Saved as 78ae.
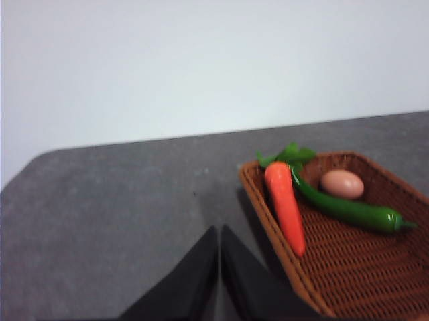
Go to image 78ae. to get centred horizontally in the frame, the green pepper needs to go left.
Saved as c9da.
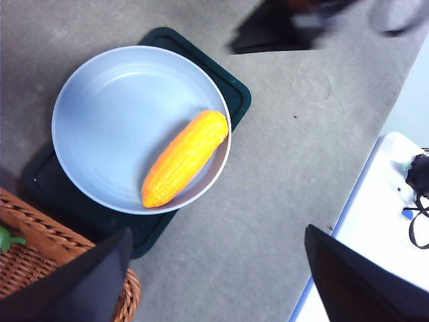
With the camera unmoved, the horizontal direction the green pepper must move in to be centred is right.
